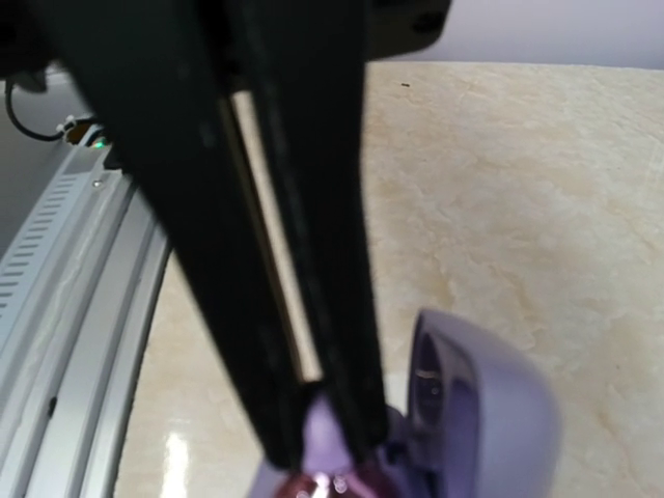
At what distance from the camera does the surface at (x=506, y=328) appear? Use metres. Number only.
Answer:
0.309
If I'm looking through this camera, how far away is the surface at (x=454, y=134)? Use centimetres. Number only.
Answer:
51.2
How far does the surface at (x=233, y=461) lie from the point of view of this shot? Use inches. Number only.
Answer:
9.6
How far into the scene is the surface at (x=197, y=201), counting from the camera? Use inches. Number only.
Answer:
2.2
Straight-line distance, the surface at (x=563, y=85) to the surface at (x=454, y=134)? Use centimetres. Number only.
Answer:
23.2
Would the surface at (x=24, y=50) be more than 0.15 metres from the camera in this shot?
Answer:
No.
